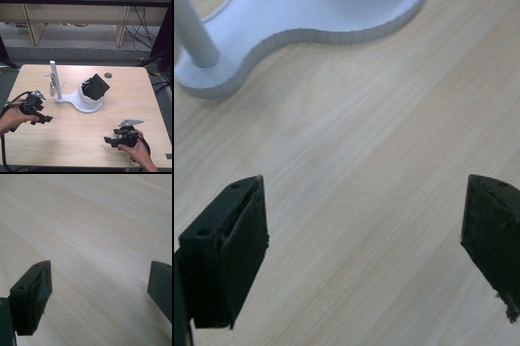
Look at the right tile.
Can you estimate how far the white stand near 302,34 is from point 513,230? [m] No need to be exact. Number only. 0.22
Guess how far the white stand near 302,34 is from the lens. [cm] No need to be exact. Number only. 25
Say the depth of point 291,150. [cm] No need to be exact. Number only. 23
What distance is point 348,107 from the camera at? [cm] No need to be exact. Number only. 24
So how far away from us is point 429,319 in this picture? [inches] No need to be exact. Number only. 8
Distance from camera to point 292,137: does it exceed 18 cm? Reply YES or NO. YES
